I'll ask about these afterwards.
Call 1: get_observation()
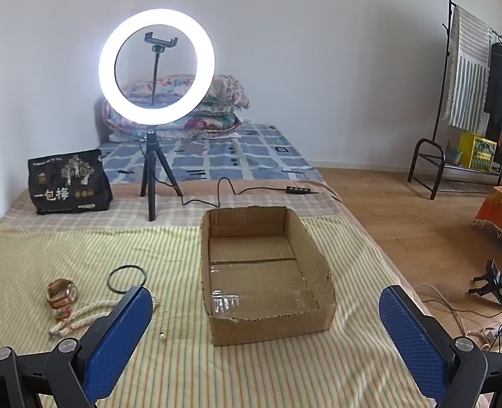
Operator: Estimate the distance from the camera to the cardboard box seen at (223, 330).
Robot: 0.293 m.
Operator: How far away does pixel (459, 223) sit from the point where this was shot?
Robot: 1.309 m.
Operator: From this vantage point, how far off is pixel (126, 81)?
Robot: 1.515 m.
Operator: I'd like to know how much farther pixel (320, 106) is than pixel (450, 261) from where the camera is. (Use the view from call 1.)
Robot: 0.800 m.
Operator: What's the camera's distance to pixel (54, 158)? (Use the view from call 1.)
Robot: 0.549 m.
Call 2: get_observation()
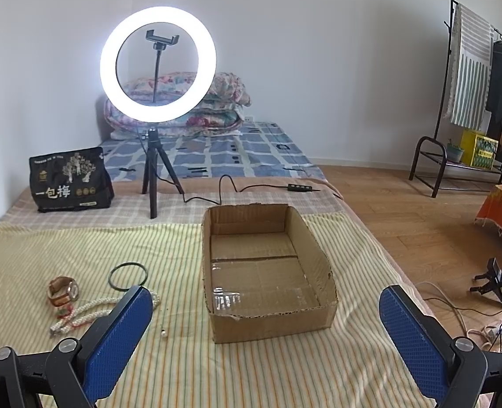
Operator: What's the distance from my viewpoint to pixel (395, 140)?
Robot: 1.931 m.
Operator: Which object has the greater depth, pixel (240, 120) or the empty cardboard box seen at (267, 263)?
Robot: Pixel (240, 120).
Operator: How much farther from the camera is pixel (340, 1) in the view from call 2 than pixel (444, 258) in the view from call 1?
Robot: 0.402 m.
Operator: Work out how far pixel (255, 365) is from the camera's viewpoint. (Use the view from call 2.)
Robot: 0.288 m.
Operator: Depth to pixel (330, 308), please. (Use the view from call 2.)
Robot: 0.303 m.
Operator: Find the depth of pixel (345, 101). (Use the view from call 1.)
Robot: 1.768 m.
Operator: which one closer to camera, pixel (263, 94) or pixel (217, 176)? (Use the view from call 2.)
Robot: Pixel (217, 176).
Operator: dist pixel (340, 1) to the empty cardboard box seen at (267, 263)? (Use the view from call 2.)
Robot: 1.865 m.
